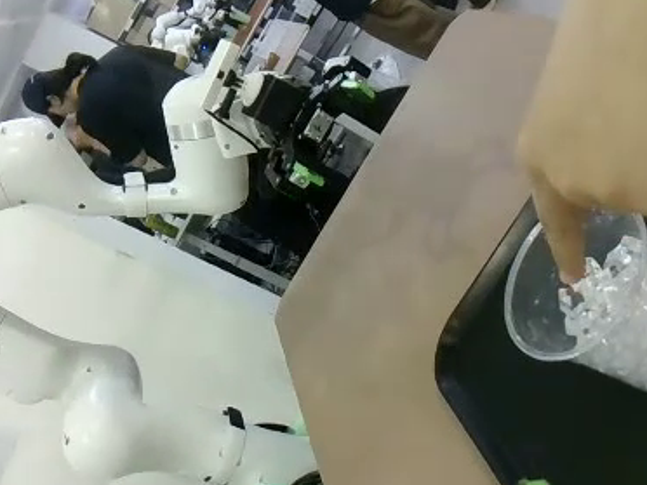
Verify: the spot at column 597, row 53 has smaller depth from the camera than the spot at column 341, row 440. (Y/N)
Y
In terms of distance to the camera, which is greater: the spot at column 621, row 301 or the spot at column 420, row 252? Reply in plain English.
For the spot at column 621, row 301 versus the spot at column 420, row 252, the deeper object is the spot at column 420, row 252.
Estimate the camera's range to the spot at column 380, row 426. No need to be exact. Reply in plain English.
The spot at column 380, row 426 sits 71 cm from the camera.
